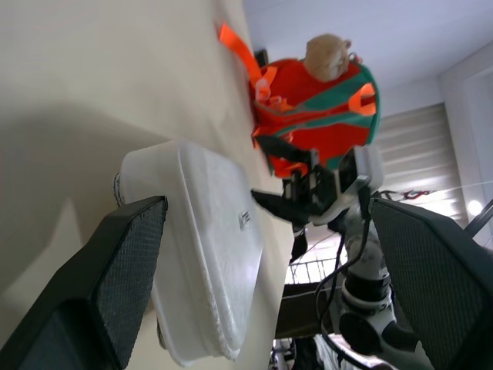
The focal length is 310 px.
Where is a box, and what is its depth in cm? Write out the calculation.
Location: (209, 254)
Opposite edges: (166, 142), (237, 356)
Size in the image = sqrt((237 - 166)**2 + (356 - 142)**2) = 225 px
Physical size ~ 8.4 cm
Depth = focal length * physical size / size in the image = 310 * 8.4 / 225 = 11.6 cm
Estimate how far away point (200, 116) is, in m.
0.276
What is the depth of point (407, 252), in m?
0.079
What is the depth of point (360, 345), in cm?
40.4
